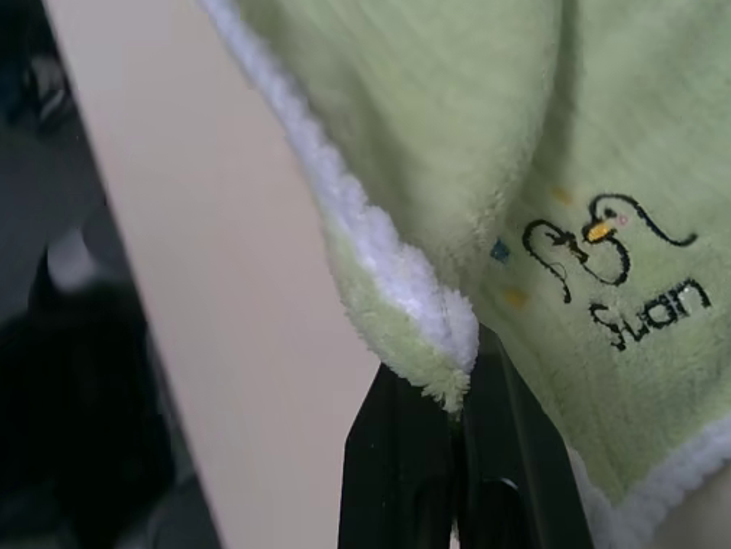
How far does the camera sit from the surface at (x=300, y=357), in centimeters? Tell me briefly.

The distance between the lens and the surface at (x=300, y=357) is 25.5 centimeters.

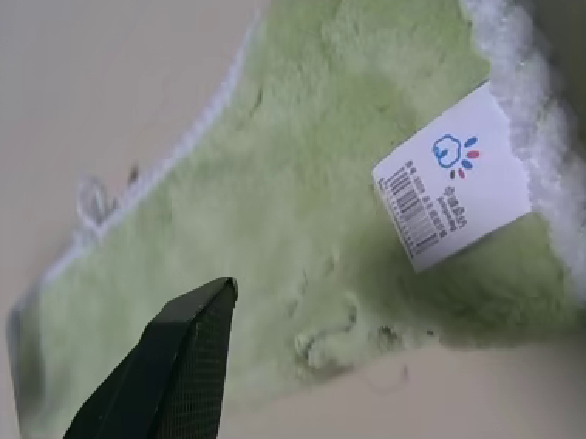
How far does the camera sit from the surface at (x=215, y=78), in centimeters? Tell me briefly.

The distance between the lens and the surface at (x=215, y=78) is 28.1 centimeters.

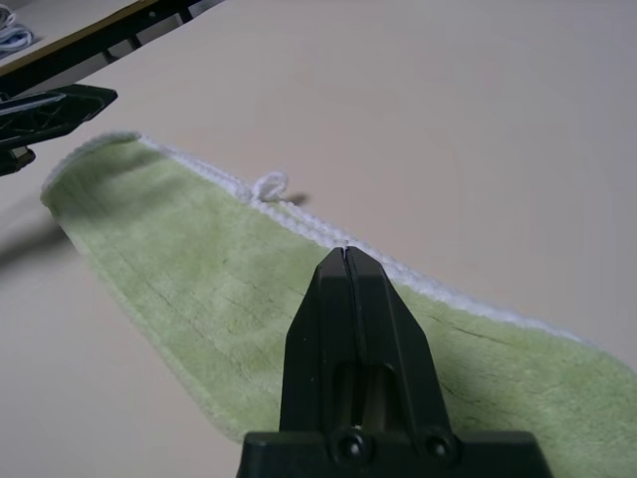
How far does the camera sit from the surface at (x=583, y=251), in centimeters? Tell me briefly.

The distance between the lens and the surface at (x=583, y=251) is 21.5 centimeters.

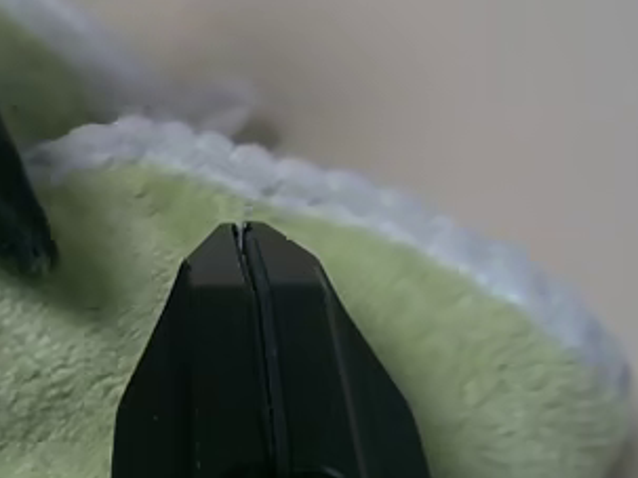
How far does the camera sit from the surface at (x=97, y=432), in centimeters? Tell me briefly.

The distance between the lens and the surface at (x=97, y=432) is 14.4 centimeters.

